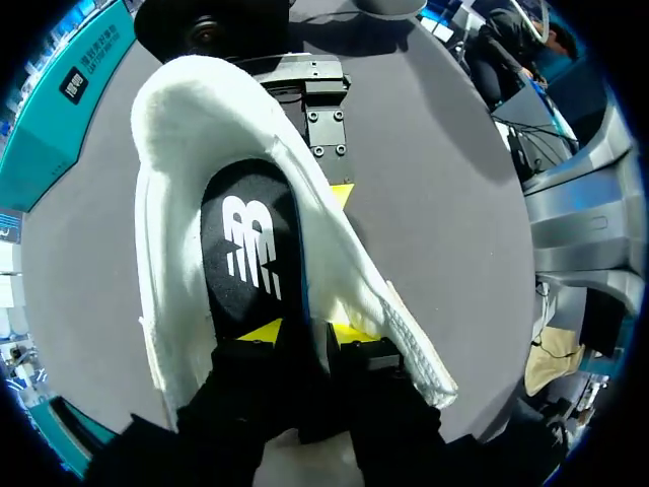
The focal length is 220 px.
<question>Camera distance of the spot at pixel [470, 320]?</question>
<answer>164 millimetres.</answer>
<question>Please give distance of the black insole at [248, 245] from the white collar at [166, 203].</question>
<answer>51 millimetres.</answer>
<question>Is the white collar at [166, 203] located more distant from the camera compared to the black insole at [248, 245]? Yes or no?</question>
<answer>No.</answer>
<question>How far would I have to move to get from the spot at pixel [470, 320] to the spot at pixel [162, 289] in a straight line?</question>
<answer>246 millimetres.</answer>
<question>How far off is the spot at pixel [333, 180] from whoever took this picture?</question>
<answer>106 millimetres.</answer>
